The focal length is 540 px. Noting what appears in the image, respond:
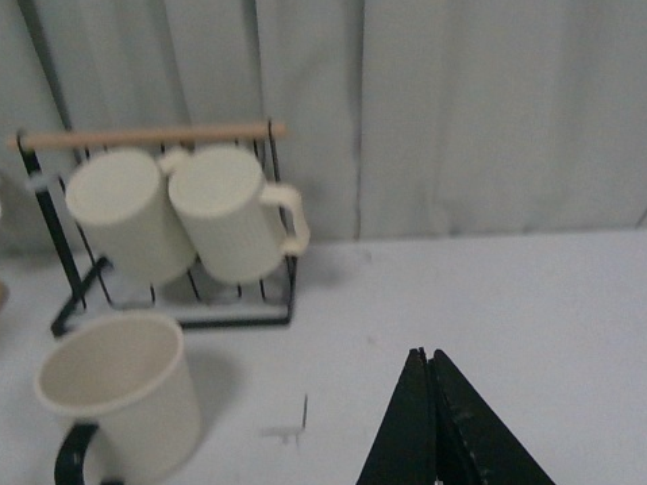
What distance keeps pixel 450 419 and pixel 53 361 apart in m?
0.36

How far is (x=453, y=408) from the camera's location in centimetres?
7.8

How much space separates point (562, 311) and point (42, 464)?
17.85 inches

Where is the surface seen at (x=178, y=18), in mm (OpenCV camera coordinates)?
(-125, -196, 475)

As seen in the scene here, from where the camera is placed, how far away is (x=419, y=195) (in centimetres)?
58.2

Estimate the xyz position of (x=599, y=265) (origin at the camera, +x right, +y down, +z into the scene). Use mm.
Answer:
(296, 25, 557)

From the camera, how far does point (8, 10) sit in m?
0.48

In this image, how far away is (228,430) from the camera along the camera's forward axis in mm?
413

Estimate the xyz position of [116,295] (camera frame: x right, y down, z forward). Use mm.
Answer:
(-208, 53, 558)

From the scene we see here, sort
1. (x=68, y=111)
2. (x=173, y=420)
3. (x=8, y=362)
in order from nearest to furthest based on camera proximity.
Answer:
(x=173, y=420) < (x=8, y=362) < (x=68, y=111)

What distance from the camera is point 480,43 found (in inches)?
18.84

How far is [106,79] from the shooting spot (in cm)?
50.7

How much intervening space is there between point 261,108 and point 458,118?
193 millimetres

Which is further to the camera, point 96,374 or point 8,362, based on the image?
point 8,362

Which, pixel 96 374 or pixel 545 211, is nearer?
pixel 96 374

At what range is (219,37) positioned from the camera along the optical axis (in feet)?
1.58

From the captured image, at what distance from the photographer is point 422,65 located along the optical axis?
490mm

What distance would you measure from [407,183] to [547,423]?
0.918ft

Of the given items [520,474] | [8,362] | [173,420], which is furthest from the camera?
[8,362]

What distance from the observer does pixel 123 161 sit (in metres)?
0.44

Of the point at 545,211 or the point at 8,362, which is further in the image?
the point at 545,211

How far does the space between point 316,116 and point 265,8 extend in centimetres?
11.2

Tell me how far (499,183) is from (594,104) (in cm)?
12.2
